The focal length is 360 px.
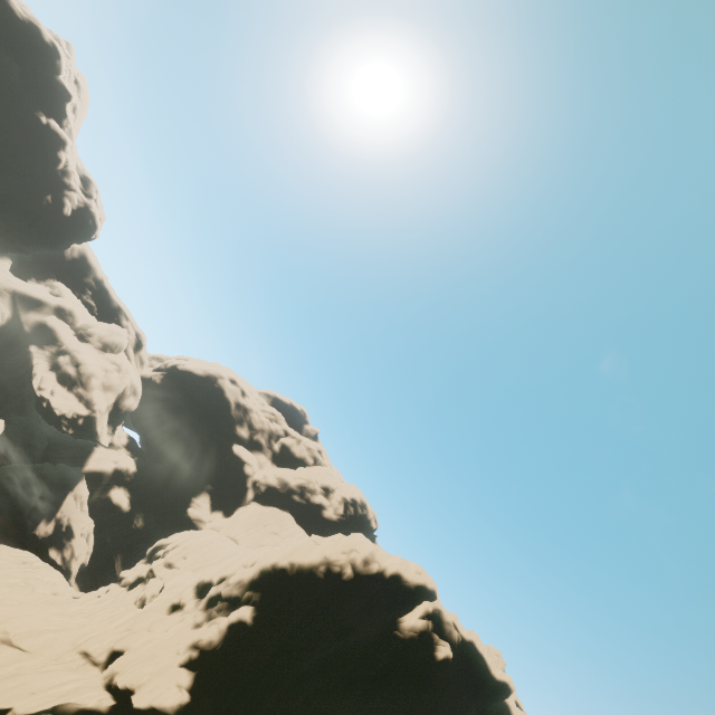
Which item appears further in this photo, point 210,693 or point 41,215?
point 41,215

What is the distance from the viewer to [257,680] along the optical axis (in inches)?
1025

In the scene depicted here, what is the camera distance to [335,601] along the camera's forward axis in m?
29.1

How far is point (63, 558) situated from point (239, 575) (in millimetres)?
49634

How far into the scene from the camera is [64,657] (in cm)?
2462

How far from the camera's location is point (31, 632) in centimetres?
2503

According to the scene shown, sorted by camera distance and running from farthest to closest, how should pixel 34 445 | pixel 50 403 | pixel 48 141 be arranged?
pixel 34 445 > pixel 50 403 > pixel 48 141

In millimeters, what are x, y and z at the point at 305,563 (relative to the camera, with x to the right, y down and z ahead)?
(-4384, 17396, 30172)

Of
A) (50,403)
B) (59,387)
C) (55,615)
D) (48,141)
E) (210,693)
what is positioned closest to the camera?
(210,693)

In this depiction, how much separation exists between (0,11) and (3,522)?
225ft

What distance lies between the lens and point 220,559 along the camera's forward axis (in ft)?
150

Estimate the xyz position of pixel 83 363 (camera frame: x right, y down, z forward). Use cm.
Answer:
(-5533, 124, 7212)

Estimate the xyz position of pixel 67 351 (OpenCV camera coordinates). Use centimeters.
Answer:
(-5915, -125, 7294)

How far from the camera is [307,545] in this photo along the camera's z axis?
32.3 m

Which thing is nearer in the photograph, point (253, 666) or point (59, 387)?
point (253, 666)

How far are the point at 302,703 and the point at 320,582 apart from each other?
771 cm

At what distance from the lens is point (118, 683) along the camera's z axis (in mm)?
23125

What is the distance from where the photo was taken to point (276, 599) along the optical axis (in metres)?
28.3

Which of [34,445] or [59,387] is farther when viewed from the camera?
[34,445]

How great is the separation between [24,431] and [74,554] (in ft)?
92.9

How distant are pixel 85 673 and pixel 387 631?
2091 cm

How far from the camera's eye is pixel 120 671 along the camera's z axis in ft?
79.2

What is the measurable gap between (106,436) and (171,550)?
37.4 metres
